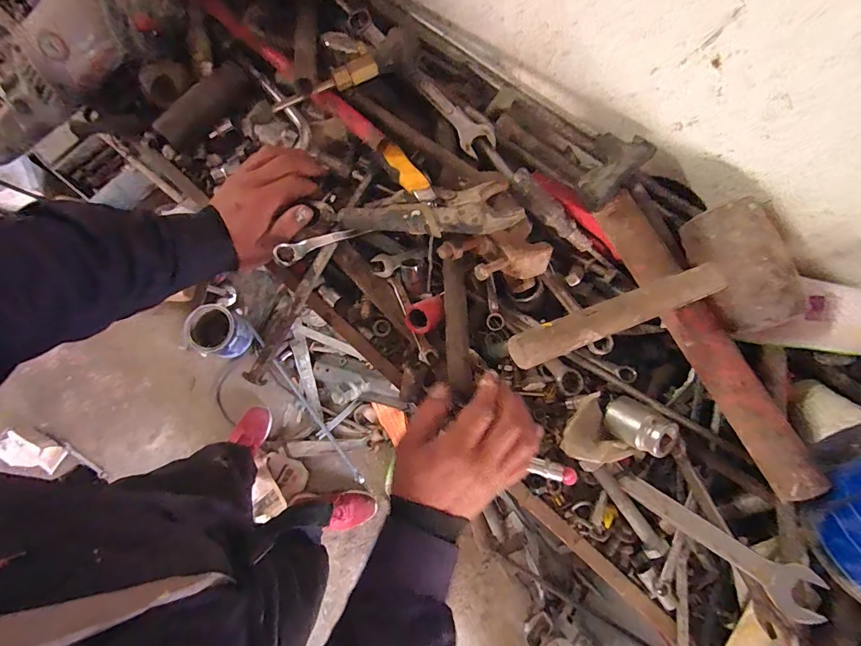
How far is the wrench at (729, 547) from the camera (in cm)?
38.2
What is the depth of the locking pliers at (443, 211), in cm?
43.3
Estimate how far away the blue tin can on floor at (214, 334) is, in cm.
137.4
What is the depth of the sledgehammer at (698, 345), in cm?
38.3
